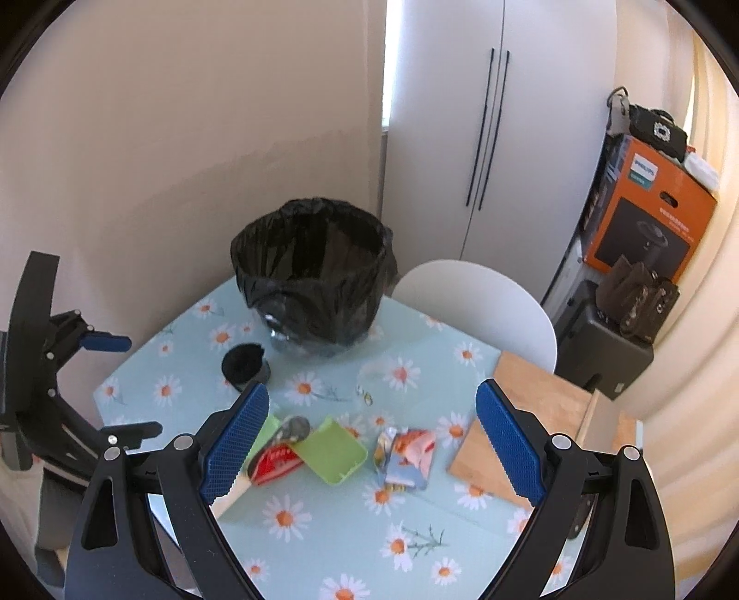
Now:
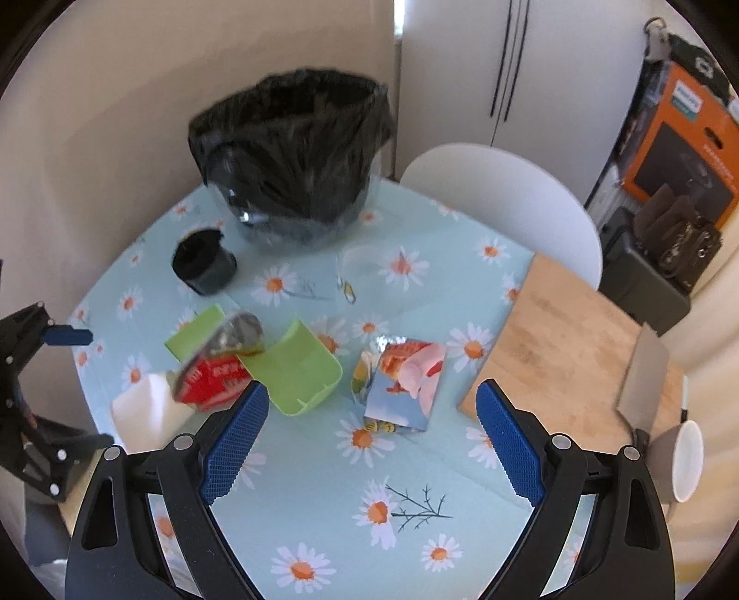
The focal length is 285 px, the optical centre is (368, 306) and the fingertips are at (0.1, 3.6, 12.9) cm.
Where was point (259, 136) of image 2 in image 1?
[308, 291]
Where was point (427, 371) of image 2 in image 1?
[424, 449]
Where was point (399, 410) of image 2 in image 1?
[407, 476]
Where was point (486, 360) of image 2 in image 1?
[465, 438]
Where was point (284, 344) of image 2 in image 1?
[320, 433]
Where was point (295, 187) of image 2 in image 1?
[329, 324]
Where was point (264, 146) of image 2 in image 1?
[312, 298]
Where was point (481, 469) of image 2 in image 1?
[467, 511]
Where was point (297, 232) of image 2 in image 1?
[324, 352]
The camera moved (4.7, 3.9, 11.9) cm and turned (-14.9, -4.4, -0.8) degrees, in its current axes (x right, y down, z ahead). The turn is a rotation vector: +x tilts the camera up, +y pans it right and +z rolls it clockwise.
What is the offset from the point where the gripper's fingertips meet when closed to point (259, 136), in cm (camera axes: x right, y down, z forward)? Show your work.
Same point in image 1: (308, 291)
Lens distortion: too large to triangulate
Depth by eye: about 19.2 cm
Right of the camera: about -9.1 cm
Down from the camera: about -14.1 cm
From the fingertips = (right, down, depth) - fingertips = (-9.1, -14.1, 19.2) - (0.1, 3.6, 12.9) = (-9.2, -17.7, 6.3) cm
Between the fingers? no
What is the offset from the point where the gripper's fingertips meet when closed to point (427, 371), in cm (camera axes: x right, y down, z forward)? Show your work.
Same point in image 1: (424, 449)
Lens distortion: too large to triangulate
Depth by eye: about 26.0 cm
Right of the camera: about 5.5 cm
Down from the camera: about 6.1 cm
From the fingertips = (right, down, depth) - fingertips = (5.5, 6.1, 26.0) - (0.1, 3.6, 12.9) = (5.4, 2.5, 13.1) cm
Between the fingers? no
